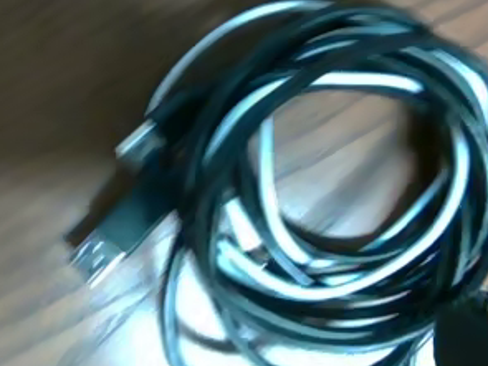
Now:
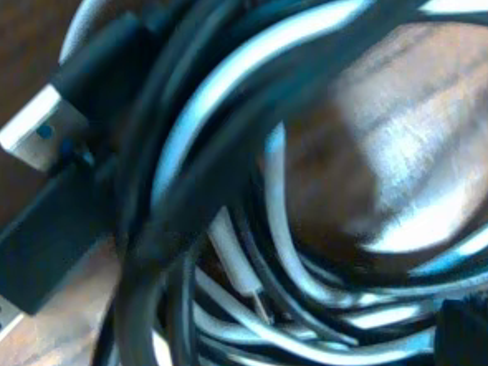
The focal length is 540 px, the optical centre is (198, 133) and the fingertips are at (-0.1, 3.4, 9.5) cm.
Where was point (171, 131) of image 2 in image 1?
[211, 138]
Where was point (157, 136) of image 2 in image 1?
[203, 141]
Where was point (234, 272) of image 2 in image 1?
[243, 231]
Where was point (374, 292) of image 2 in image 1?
[329, 257]
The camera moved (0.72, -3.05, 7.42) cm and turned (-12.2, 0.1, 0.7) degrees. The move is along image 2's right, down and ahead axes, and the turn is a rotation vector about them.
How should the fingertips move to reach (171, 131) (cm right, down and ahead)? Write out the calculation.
Match in image 1: (211, 138)
Lens distortion: small
With the camera's turn undone = (211, 138) rotated by (12.2, -0.1, -0.7) degrees = (210, 21)
Parallax in y = 21 − 131 = -110 px
Pixels from centre = 21 − 133 = -112 px
Depth = (focal length × move down − pixels from centre × move ahead) ÷ parallax = (540 × (-3.05) − (-112) × 7.42) ÷ (-110) = (-1647 − (-831.04)) ÷ (-110) = -815.96 ÷ (-110) = 7.4 cm
Right of the camera = (x − centre x) × depth ÷ focal length = (171 − 198) × 7.4 ÷ 540 = -0.4 cm
Down from the camera = (y − centre y) × depth ÷ focal length = (131 − 133) × 7.4 ÷ 540 = 0.0 cm
From the fingertips = (right, down, depth) − fingertips = (-0.4, 0.0, 7.4) − (-0.1, 3.4, 9.5) = (-0.3, -3.4, -2.1) cm
Would the fingertips close on that exact spot? no
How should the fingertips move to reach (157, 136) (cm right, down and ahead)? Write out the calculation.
Match in image 1: (203, 141)
Lens distortion: small
With the camera's turn undone = (203, 141) rotated by (12.2, -0.1, -0.7) degrees = (202, 25)
Parallax in y = 25 − 136 = -111 px
Pixels from centre = 25 − 133 = -108 px
Depth = (focal length × move down − pixels from centre × move ahead) ÷ parallax = (540 × (-3.05) − (-108) × 7.42) ÷ (-111) = (-1647 − (-801.36)) ÷ (-111) = -845.64 ÷ (-111) = 7.6 cm
Right of the camera = (x − centre x) × depth ÷ focal length = (157 − 198) × 7.6 ÷ 540 = -0.6 cm
Down from the camera = (y − centre y) × depth ÷ focal length = (136 − 133) × 7.6 ÷ 540 = 0.0 cm
From the fingertips = (right, down, depth) − fingertips = (-0.6, 0.0, 7.6) − (-0.1, 3.4, 9.5) = (-0.5, -3.4, -1.9) cm
Would the fingertips close on that exact spot? no
